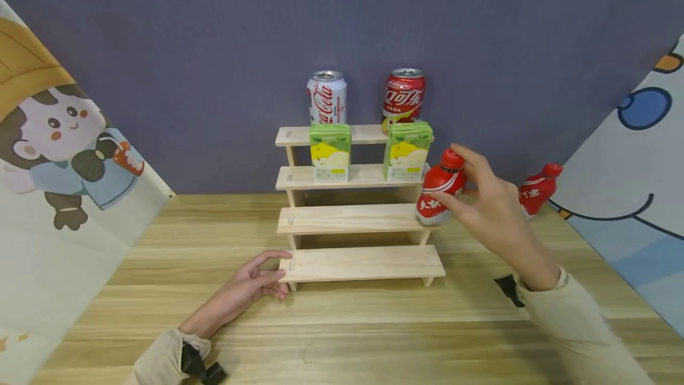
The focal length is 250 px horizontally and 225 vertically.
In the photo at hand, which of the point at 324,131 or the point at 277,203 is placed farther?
the point at 277,203

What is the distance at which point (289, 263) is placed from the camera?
0.45m

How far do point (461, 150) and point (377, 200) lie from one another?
1.102ft

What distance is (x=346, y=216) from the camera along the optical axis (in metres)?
0.46

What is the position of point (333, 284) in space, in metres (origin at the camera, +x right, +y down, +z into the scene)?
(-0.012, 0.196, 0.477)

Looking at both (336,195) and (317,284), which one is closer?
(317,284)

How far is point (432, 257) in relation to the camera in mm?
465

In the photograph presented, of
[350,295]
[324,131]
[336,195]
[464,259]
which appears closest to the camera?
[324,131]

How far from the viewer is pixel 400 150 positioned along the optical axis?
41.1 centimetres

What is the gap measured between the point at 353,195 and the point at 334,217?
199mm

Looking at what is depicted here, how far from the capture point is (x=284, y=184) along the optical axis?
449 millimetres

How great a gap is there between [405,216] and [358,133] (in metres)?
0.20

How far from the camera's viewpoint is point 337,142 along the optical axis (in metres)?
0.40

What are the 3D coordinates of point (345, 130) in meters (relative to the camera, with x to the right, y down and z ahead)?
(0.009, -0.109, 0.392)

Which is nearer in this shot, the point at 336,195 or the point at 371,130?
the point at 371,130

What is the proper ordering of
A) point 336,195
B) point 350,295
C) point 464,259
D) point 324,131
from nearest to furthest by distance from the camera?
point 324,131, point 350,295, point 464,259, point 336,195

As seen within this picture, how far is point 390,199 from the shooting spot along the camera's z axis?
636 mm

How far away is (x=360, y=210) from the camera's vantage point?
47.1 centimetres

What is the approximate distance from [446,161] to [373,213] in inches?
6.98

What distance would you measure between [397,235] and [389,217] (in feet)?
0.50

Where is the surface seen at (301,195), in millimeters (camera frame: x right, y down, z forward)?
(-98, 9, 645)

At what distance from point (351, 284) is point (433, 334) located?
0.525 feet

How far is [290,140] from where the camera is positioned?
0.46 metres
